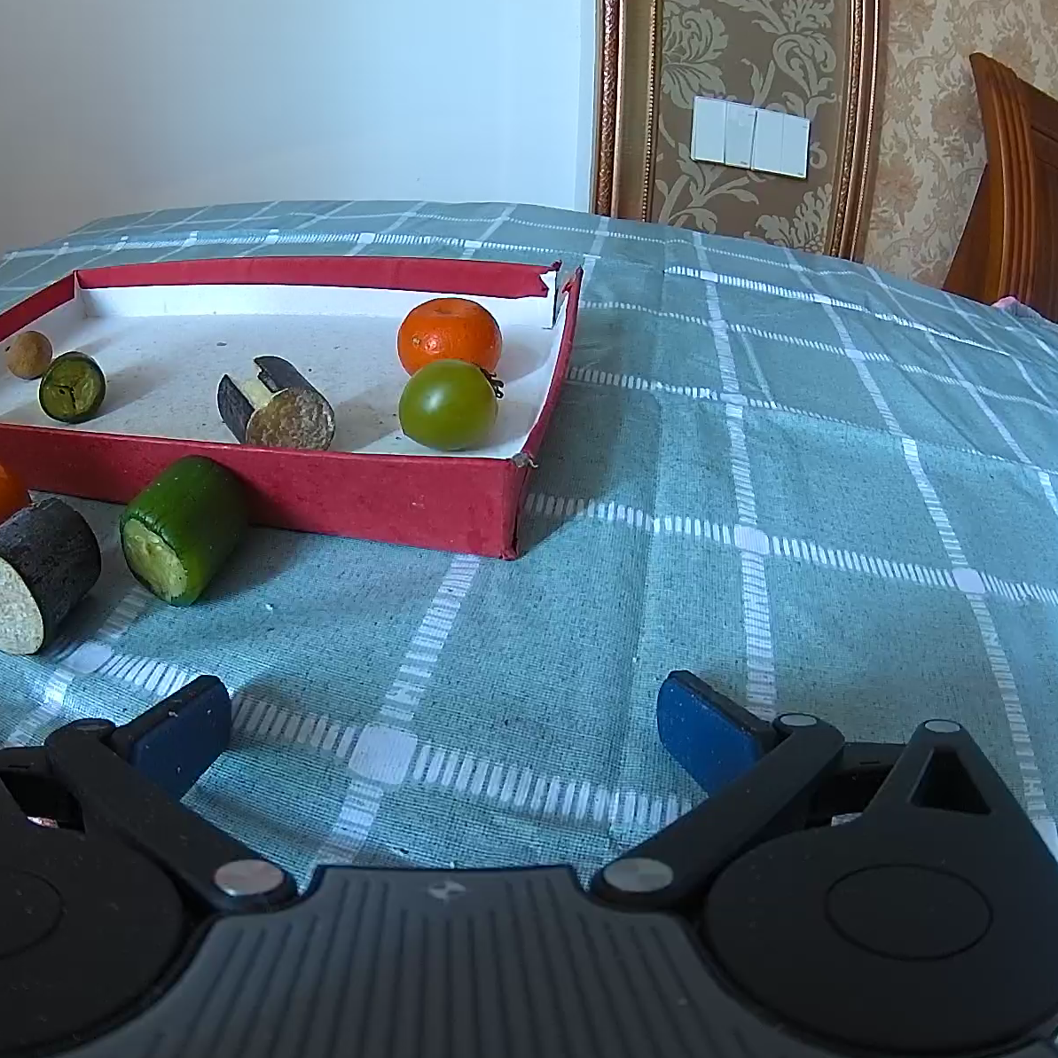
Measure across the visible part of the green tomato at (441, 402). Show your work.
Actual span ≈ 3.4 cm
Edges: (403, 389), (495, 420)
Span in pixels = √((495 − 403)² + (420 − 389)²) = 97 px
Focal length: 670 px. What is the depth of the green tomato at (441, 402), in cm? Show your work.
Distance = focal length × actual span ÷ span in pixels = 670 × 3.4 ÷ 97 = 23.5 cm
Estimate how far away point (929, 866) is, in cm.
4.7
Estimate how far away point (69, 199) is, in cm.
82.1
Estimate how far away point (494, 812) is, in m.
0.13
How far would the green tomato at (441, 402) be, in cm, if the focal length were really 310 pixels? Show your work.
Distance = focal length × actual span ÷ span in pixels = 310 × 3.4 ÷ 97 = 10.9 cm
